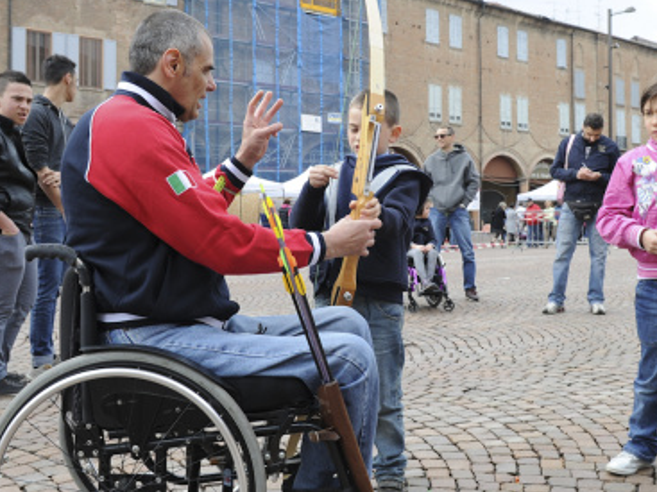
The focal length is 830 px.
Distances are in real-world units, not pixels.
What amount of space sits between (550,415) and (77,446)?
291cm

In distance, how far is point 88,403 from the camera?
7.72 feet

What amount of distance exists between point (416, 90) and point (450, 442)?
1391 inches

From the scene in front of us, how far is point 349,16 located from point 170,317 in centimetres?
3592

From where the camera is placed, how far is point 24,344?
746cm

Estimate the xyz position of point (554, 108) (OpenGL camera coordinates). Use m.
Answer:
(12.28, 7.50, -44.20)

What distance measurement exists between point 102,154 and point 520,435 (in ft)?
8.95

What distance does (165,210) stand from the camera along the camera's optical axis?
231cm

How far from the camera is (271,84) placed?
3424 cm

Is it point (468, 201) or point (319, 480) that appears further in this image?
point (468, 201)

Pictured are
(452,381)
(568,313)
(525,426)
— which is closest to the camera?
(525,426)

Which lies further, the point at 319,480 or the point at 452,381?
the point at 452,381

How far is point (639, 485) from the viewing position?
3.45 m

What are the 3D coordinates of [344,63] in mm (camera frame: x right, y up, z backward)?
(729, 8129, -36646)

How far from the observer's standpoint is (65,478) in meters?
3.39

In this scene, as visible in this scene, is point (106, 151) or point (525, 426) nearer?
point (106, 151)

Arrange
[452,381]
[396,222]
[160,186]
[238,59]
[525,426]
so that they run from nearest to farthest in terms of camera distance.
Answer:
1. [160,186]
2. [396,222]
3. [525,426]
4. [452,381]
5. [238,59]

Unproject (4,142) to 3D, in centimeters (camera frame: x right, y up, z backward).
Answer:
(-203, 65, -532)

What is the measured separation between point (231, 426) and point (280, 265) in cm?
47

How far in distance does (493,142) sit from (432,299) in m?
33.3

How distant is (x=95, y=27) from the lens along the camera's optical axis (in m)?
30.2

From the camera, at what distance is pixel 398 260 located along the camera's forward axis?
3.19m

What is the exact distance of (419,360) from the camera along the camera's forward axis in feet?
20.9
